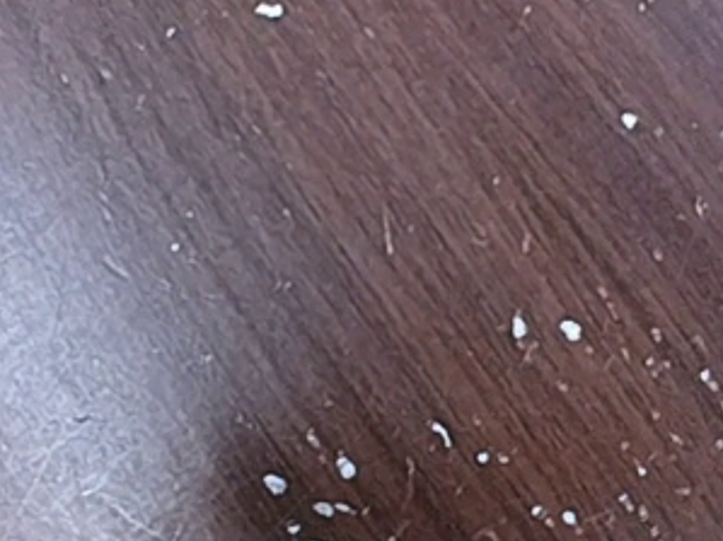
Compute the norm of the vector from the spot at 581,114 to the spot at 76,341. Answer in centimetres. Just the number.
10.4
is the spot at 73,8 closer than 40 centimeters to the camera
yes
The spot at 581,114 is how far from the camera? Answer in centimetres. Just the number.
15.0
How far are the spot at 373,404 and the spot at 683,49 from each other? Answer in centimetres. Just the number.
9.2
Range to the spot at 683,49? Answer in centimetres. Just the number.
15.1
